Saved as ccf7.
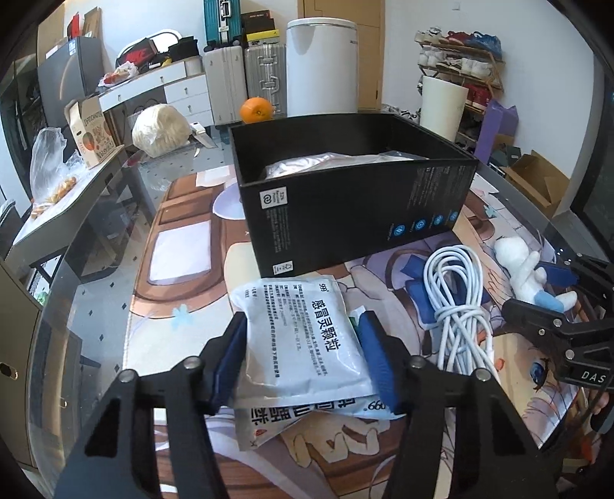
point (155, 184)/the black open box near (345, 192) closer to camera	black open box near (345, 192)
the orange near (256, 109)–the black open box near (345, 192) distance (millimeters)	363
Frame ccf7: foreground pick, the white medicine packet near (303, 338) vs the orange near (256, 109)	white medicine packet
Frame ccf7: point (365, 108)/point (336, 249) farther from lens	point (365, 108)
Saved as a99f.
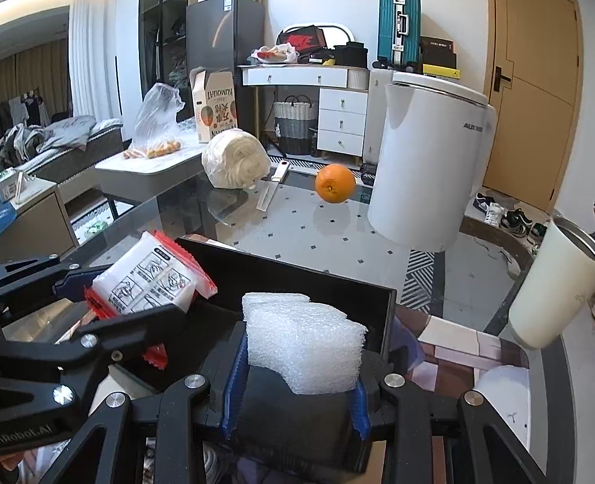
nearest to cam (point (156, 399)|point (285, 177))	point (156, 399)
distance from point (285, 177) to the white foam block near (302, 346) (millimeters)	476
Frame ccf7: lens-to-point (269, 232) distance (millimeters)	123
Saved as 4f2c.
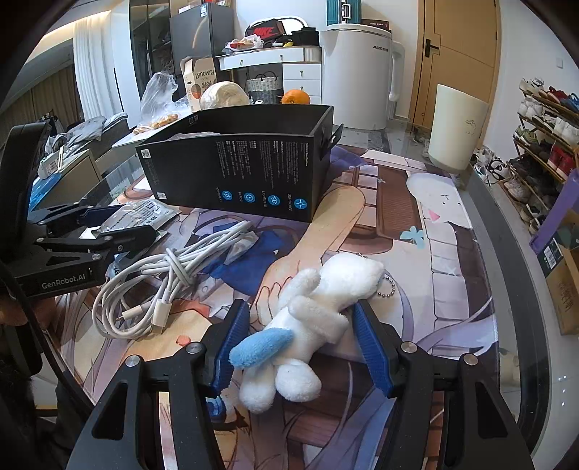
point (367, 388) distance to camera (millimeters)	97
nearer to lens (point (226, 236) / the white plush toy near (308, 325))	white plush toy near (308, 325)
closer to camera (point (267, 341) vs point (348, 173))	point (267, 341)
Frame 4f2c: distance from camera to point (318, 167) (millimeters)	163
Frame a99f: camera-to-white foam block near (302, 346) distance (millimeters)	76
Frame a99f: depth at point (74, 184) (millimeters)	1275
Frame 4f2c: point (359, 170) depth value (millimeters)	246
